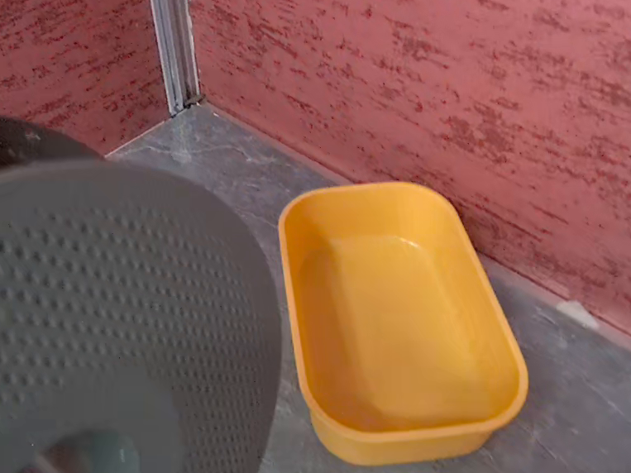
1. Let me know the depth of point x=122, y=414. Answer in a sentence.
The image puts point x=122, y=414 at a depth of 15.8 cm.
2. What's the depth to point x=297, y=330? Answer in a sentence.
Seen from the camera, point x=297, y=330 lies at a depth of 43.0 cm.
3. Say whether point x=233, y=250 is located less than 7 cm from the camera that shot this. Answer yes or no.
no
